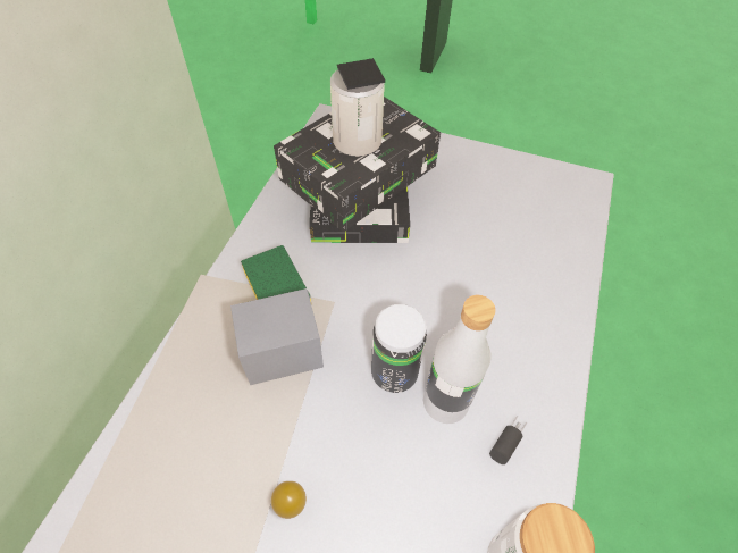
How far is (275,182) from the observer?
90.5 cm

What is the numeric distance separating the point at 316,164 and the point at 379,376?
1.062 ft

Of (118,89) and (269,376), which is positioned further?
(118,89)

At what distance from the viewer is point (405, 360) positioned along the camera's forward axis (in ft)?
1.98

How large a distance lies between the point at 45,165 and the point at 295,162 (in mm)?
412

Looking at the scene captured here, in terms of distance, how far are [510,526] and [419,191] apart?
21.83 inches

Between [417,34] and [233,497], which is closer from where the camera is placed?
[233,497]

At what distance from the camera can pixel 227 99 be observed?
2312 mm

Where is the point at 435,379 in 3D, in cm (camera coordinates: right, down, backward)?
(7.5, 11.7, -59.2)

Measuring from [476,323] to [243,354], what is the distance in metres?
0.29

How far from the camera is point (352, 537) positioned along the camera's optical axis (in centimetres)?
58.6

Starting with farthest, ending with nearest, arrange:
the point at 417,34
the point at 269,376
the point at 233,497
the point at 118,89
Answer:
the point at 417,34, the point at 118,89, the point at 269,376, the point at 233,497

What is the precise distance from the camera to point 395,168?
778 millimetres

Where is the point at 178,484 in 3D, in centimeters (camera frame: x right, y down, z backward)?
(-22.5, 24.6, -61.5)

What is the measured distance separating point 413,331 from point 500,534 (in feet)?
0.75

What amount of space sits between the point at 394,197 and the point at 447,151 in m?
0.20

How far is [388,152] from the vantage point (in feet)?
2.56

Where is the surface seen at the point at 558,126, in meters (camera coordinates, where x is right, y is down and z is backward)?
(0.809, -0.643, -2.235)

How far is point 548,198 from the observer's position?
2.930ft

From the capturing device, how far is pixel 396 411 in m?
0.67

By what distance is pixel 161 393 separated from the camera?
67.9 cm

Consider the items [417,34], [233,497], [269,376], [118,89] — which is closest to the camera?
[233,497]
